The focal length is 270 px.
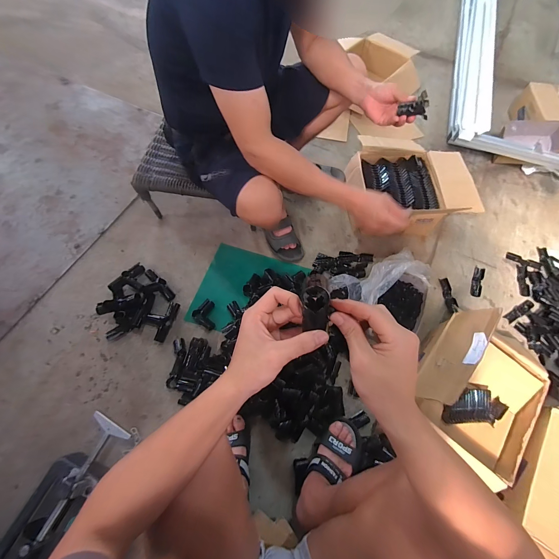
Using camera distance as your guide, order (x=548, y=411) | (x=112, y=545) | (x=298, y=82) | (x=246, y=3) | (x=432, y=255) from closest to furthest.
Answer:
(x=112, y=545) < (x=246, y=3) < (x=548, y=411) < (x=298, y=82) < (x=432, y=255)

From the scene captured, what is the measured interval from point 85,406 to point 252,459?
492 mm

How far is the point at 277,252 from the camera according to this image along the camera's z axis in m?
1.010

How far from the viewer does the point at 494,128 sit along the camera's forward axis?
146.9 centimetres

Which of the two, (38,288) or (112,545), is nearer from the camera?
(112,545)

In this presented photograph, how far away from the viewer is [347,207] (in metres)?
0.635

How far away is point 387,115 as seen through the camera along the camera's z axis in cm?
70.3

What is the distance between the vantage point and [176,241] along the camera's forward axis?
1036mm

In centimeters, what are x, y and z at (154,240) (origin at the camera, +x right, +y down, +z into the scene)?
(-47.6, -14.9, 103.5)

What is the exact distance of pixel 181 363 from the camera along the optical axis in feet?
2.686

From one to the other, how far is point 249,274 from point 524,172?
4.287ft

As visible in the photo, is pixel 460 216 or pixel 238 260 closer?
pixel 238 260

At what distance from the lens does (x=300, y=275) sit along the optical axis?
956 mm

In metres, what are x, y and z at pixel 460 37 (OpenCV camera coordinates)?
(0.997, -1.337, 1.505)

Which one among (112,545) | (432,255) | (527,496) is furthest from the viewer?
(432,255)

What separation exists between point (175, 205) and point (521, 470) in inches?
52.07

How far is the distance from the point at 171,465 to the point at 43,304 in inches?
35.00

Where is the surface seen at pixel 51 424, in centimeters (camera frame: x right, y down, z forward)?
(-62.1, 39.5, 74.3)

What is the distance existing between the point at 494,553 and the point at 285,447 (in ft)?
1.771

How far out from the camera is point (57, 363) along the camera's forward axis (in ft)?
2.700

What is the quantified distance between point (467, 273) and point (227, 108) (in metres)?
0.981

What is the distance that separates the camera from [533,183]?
121.8 cm

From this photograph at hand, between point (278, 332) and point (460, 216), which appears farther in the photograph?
point (460, 216)
